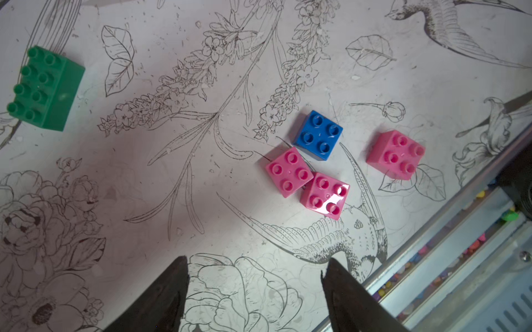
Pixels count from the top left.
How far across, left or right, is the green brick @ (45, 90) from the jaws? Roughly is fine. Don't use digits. nineteen centimetres to the left
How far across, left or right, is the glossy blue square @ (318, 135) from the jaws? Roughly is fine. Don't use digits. five centimetres to the right
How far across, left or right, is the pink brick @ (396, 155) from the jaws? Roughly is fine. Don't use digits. twelve centimetres to the right
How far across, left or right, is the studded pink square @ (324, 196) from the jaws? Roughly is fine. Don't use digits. six centimetres to the right
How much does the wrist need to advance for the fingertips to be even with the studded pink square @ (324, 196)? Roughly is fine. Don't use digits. eight centimetres
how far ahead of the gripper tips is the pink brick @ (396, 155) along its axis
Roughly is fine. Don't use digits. eight centimetres
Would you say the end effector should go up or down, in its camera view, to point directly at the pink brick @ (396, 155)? up
